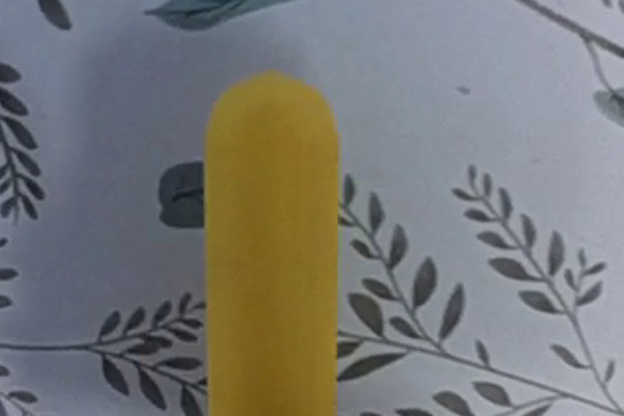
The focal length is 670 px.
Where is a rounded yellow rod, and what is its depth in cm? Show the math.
Position in the image: (271, 150)
Edges: (208, 339), (334, 339)
Size in the image = 334 - 208 = 126 px
True size ~ 1.6 cm
Distance = focal length * true size / size in the image = 670 * 1.6 / 126 = 8.5 cm
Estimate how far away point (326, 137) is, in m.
0.081
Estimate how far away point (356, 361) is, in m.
0.110
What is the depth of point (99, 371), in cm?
11.1
